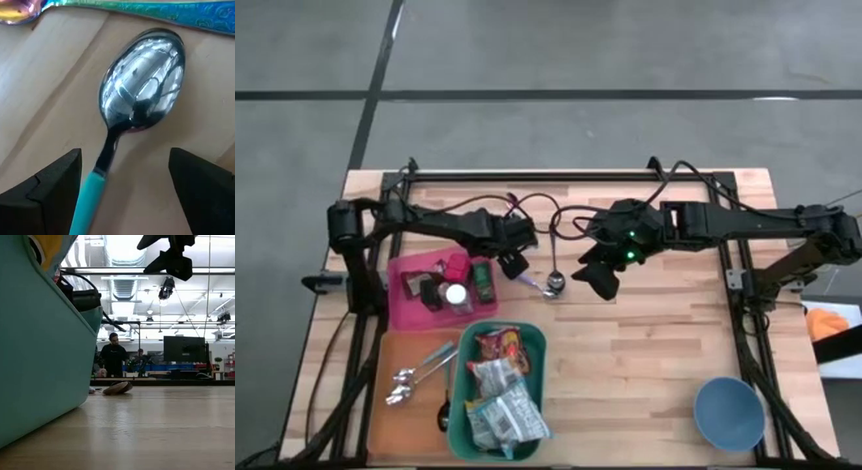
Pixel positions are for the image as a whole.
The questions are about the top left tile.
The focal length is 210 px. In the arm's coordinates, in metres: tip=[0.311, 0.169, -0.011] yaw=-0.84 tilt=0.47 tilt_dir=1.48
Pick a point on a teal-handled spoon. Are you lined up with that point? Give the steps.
Teal-handled spoon: pixel (140, 75)
Spot straight below the gripper: (130, 154)
Gap right in the picture ≈ 0.007 m
Gap up in the picture ≈ 0.041 m
Picture right, in the arm's axes = (cos(yaw), sin(yaw)) = (cos(-0.84), sin(-0.84)) = (0.667, -0.745)
Picture up, in the arm's axes = (-sin(yaw), cos(yaw)) = (0.745, 0.667)
Move = gap right × picture right + gap up × picture up = 0.007 × (0.667, -0.745) + 0.041 × (0.745, 0.667) = (0.035, 0.022) m
New position = tip + move = (0.311, 0.169) + (0.035, 0.022) = (0.346, 0.191) m
Length of the move = √(0.035² + 0.022²) = 0.041 m
Lined up (within 0.02 m)? 0.041 ≥ 0.02, so no
